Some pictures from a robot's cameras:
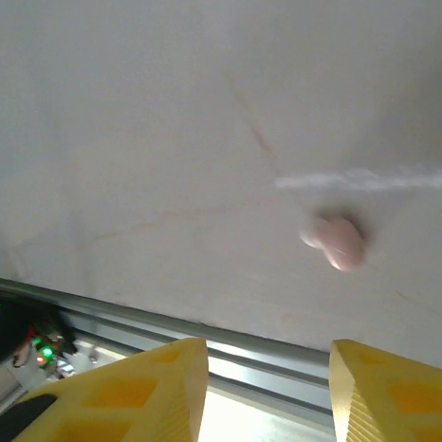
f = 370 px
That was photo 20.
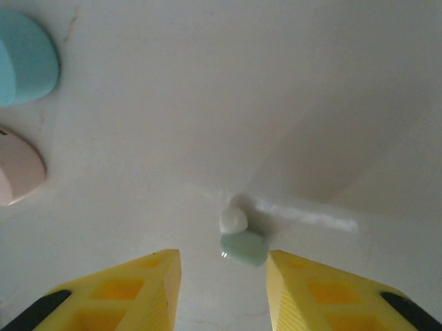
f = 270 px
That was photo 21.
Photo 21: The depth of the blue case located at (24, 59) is 4.4 inches.
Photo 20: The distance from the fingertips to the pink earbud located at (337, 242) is 2.6 inches.
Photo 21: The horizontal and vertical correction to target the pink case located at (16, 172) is 4.6 inches to the left and 0.0 inches up.
